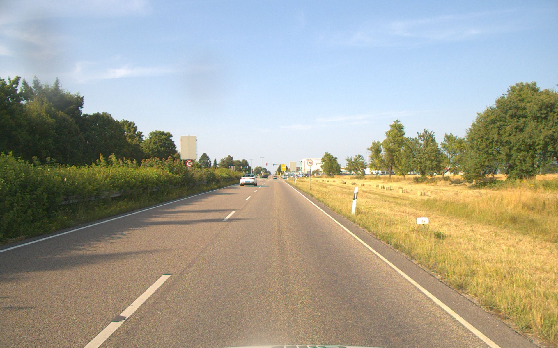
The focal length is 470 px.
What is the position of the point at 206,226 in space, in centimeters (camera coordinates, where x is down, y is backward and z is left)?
(141, -1325, 204)

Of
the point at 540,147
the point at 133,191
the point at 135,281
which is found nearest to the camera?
the point at 135,281

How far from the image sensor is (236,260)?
825 centimetres

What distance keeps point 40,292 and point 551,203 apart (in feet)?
54.6

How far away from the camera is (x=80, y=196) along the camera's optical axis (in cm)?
1572

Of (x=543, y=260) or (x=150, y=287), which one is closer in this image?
(x=150, y=287)

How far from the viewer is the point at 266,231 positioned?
12.4 m

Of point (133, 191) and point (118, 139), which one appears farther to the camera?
point (118, 139)

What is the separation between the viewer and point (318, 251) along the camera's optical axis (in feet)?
30.3

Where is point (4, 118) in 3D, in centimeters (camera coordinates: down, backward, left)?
(-449, -4047, 2351)

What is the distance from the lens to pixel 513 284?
22.2ft

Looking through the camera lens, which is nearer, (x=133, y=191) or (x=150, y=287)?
(x=150, y=287)

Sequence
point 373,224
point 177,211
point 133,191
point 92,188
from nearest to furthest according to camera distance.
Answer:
1. point 373,224
2. point 92,188
3. point 177,211
4. point 133,191

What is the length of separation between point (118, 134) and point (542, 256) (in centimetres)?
6799

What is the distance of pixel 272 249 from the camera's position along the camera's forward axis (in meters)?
9.36

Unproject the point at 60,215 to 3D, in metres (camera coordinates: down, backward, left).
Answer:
(1.12, -13.43, 6.23)

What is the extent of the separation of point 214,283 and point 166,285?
25.5 inches

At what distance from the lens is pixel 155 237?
1104 centimetres

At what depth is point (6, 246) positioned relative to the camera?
31.9 feet

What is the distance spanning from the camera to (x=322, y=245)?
10087 millimetres

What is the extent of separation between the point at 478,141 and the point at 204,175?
25658 millimetres

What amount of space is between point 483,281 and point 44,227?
1002 cm

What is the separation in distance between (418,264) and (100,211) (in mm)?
10999
